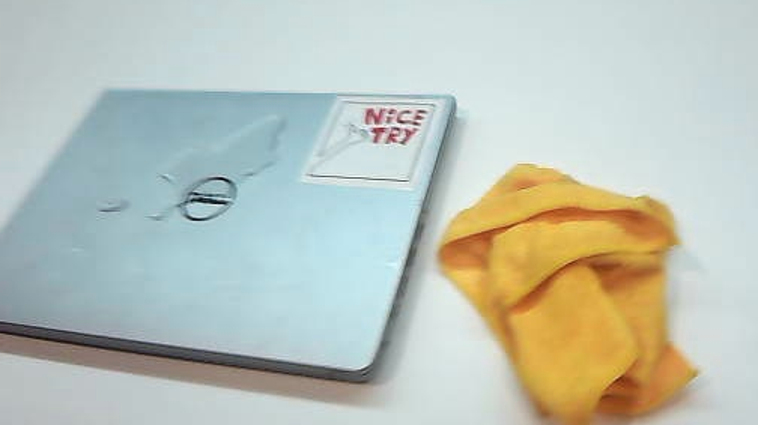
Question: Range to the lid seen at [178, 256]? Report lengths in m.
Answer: 0.467 m.

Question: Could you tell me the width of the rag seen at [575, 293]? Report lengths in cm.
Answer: 12.0 cm.

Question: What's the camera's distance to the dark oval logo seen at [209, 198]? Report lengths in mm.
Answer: 495 mm.

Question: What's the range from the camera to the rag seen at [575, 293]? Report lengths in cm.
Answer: 37.6 cm.

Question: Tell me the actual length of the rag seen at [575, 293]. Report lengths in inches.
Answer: 6.9 in.

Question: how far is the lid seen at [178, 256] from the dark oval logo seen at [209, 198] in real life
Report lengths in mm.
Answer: 50 mm.

